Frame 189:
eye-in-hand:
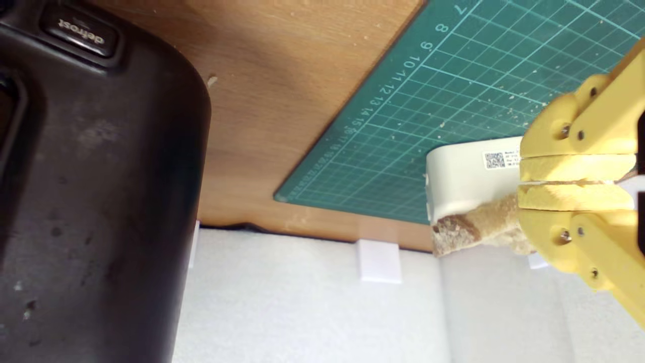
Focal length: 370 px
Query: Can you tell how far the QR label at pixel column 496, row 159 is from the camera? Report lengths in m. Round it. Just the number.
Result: 0.31
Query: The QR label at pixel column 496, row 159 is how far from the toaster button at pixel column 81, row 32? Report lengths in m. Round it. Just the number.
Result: 0.30
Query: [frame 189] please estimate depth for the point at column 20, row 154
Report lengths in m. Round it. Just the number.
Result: 0.14
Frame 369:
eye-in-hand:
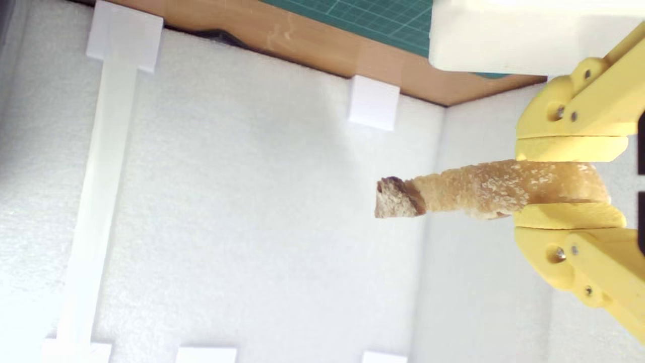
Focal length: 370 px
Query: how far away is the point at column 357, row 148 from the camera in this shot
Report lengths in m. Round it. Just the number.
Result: 0.55
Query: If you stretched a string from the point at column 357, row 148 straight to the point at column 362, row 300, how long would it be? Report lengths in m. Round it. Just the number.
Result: 0.23
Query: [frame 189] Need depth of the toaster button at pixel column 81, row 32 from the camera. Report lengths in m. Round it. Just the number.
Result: 0.16
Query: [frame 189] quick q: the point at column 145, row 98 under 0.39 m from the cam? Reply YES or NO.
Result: YES.
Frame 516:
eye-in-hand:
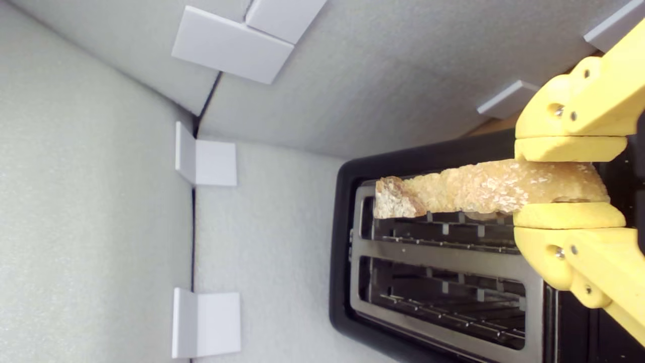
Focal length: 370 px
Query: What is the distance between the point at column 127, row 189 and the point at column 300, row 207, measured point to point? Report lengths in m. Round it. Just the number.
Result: 0.27
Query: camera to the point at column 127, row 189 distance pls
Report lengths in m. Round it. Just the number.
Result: 0.40
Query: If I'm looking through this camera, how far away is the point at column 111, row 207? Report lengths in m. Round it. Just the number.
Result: 0.38
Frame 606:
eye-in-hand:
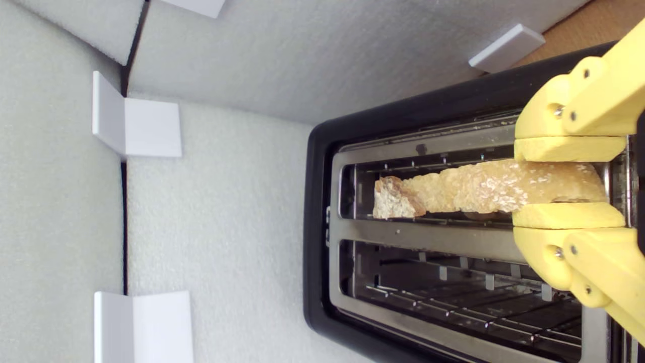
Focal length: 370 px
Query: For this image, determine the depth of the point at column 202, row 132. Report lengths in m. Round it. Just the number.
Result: 0.45
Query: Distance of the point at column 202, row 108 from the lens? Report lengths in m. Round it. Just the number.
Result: 0.47
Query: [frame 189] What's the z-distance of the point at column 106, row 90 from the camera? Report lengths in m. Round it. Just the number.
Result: 0.16
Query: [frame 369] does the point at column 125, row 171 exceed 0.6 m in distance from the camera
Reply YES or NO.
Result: NO.
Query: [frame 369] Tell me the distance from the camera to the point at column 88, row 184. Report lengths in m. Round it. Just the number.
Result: 0.44
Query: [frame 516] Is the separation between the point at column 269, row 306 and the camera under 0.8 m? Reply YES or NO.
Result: YES.
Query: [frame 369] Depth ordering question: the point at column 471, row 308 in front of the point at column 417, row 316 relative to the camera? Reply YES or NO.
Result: YES.
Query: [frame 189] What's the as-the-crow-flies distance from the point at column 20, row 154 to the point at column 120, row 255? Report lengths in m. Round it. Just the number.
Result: 0.05
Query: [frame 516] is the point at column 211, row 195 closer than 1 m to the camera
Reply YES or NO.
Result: YES.
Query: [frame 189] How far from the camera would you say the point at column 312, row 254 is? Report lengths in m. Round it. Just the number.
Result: 0.60
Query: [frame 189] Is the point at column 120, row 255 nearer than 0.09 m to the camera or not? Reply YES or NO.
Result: NO.
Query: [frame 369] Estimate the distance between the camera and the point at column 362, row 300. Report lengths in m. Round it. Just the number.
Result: 0.56
